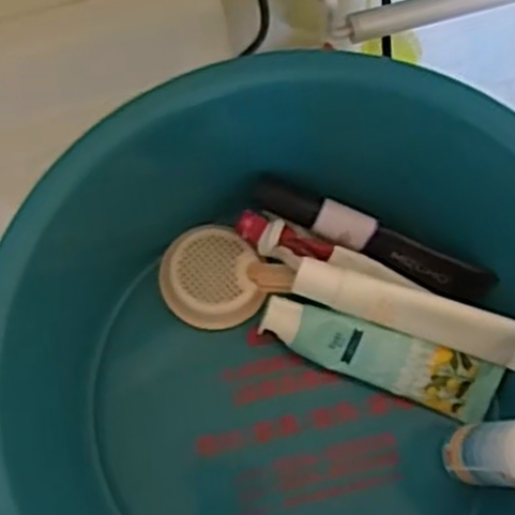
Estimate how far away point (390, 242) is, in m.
0.53
